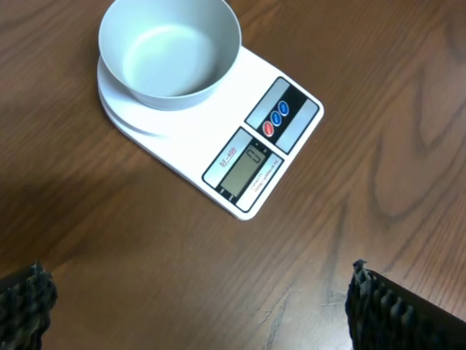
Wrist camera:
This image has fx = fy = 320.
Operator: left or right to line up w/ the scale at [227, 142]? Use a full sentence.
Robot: To bring the tool in line with the scale at [227, 142], nudge it right.
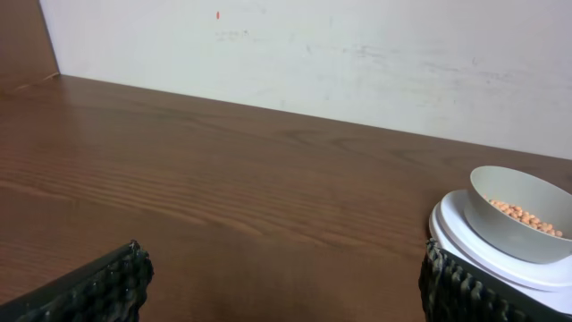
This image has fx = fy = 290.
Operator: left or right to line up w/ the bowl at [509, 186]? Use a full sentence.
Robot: To bring the tool in line with the bowl at [509, 186], nudge it right.
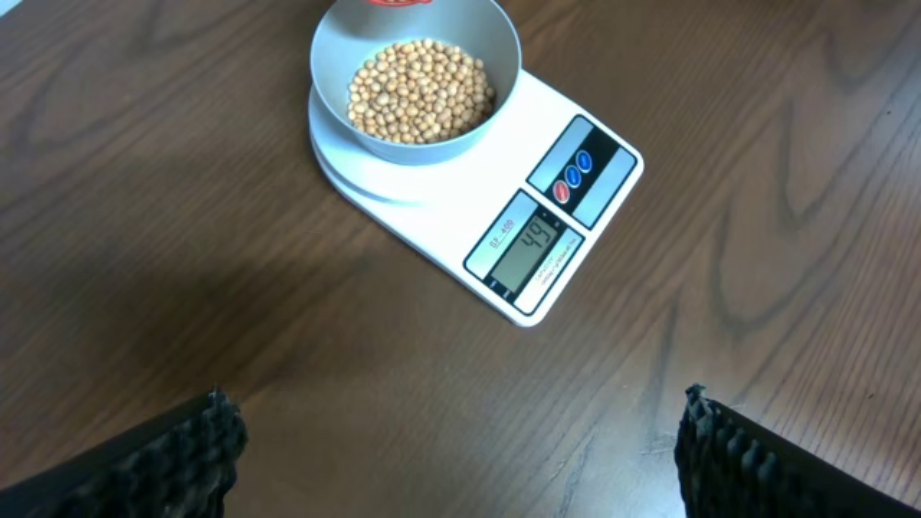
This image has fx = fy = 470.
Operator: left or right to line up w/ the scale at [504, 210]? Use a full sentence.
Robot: To bring the tool in line with the scale at [504, 210], nudge it right.
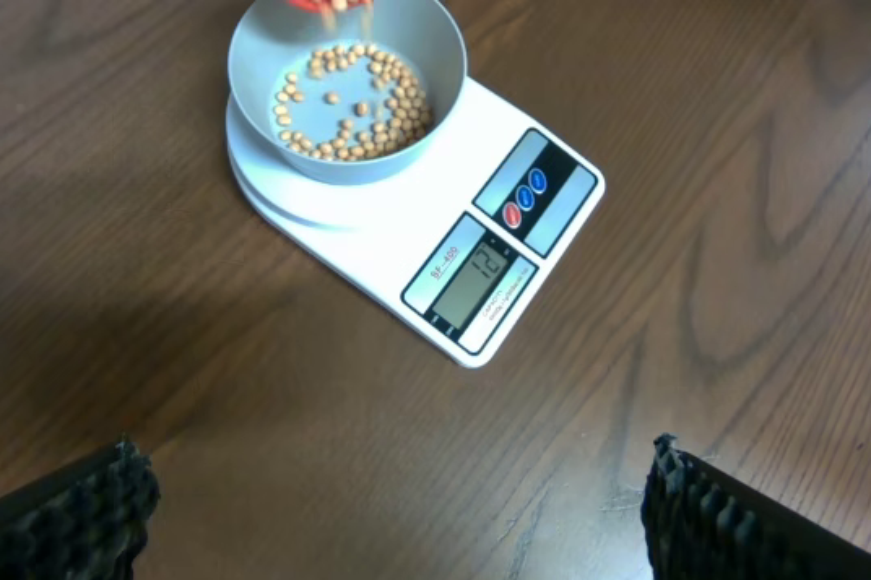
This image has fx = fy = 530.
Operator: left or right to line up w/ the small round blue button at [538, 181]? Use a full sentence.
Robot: To bring the tool in line with the small round blue button at [538, 181], nudge it right.
